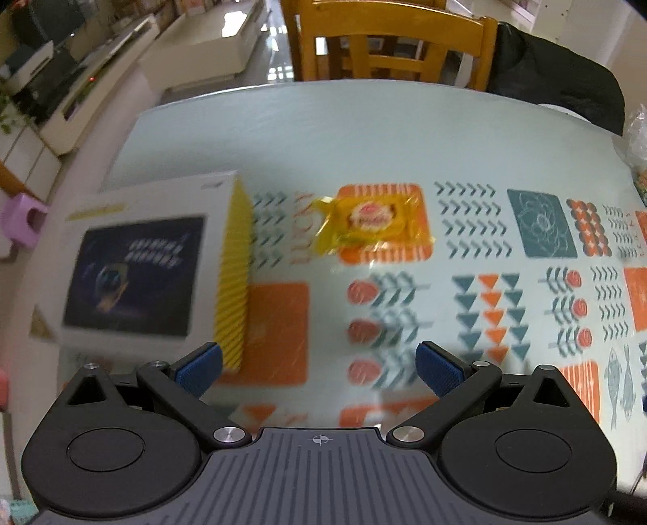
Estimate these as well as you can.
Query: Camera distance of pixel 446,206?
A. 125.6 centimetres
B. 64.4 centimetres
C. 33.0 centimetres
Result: C
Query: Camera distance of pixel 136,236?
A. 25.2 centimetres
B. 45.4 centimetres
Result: A
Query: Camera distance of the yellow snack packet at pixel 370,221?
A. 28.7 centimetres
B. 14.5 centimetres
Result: A
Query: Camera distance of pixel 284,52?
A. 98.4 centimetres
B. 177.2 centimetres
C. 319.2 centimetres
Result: B
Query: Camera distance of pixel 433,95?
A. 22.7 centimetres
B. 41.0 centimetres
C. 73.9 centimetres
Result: B
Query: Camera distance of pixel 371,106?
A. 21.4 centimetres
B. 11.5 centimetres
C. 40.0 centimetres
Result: C
